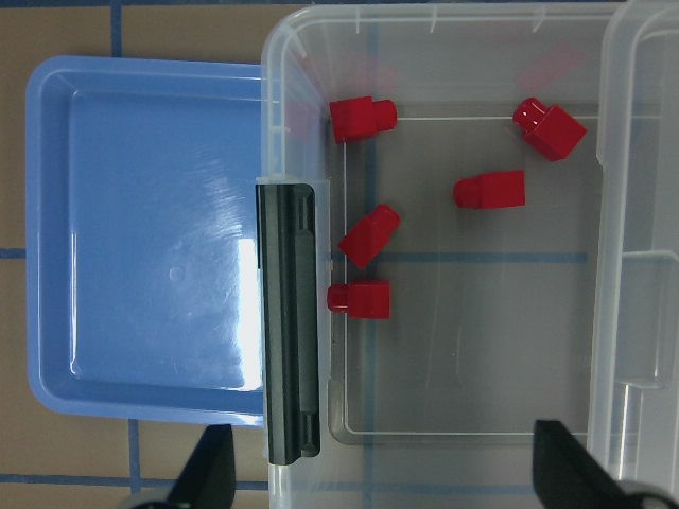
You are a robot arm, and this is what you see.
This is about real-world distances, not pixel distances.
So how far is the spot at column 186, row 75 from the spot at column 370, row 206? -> 20.1 centimeters.
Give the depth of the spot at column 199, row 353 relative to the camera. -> 48.4 centimeters.
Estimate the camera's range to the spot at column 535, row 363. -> 47.3 centimeters.
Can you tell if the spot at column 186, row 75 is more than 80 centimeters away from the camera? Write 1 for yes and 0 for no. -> 0
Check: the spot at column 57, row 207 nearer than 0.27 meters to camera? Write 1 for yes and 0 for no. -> 0
